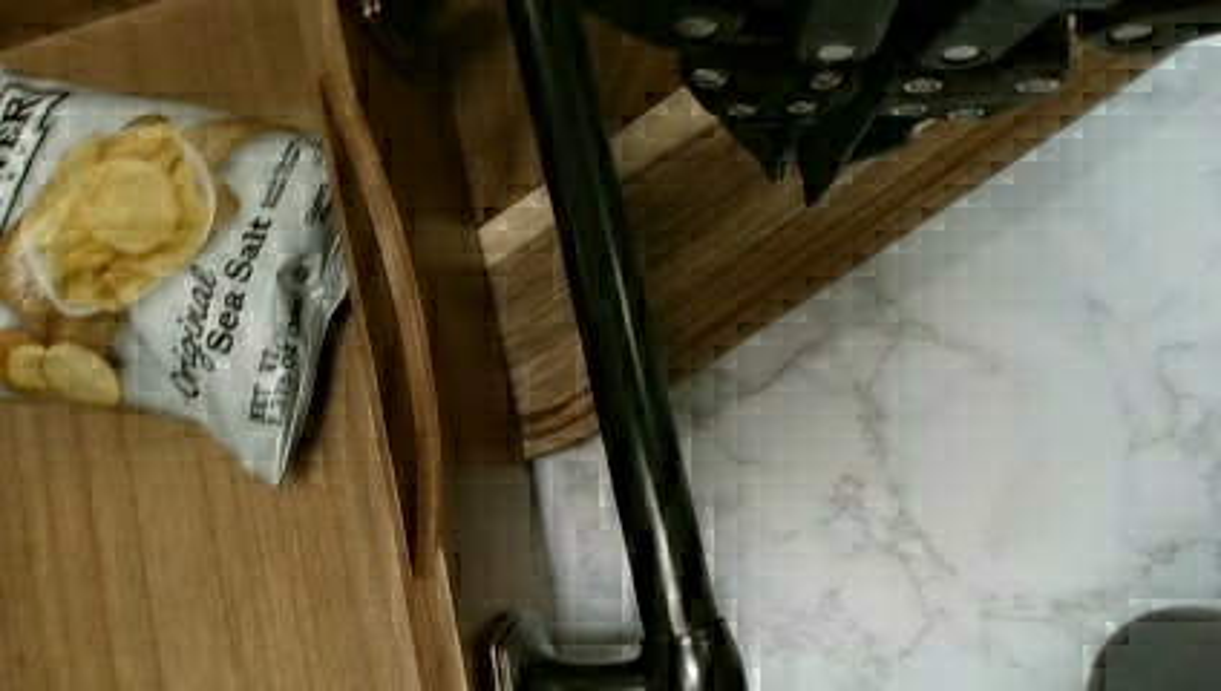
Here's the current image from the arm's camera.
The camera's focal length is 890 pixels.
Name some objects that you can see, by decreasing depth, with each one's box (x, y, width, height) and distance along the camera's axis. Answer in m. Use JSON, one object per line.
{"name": "wooden tray", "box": [0, 0, 467, 691], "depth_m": 0.323}
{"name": "wooden cutting board", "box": [441, 0, 711, 458], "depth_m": 0.321}
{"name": "chip bag", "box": [0, 72, 346, 412], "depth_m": 0.282}
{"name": "black metal faucet", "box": [490, 0, 256, 691], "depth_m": 0.240}

